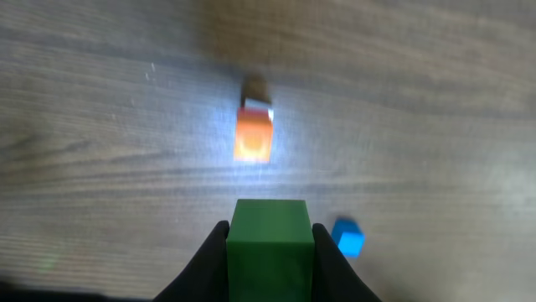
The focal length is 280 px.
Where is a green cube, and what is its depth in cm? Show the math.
Location: (270, 242)
Edge pixels: (227, 250), (313, 250)
Span in the image = 313 − 227 = 86 px
Physical span ≈ 2.6 cm
Depth = focal length × physical span ÷ span in the image = 280 × 2.6 ÷ 86 = 8.5 cm
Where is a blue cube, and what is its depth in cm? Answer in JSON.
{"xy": [347, 234], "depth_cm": 28.9}
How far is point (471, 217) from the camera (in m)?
0.322
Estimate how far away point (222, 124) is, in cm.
26.5
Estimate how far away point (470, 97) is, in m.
0.271
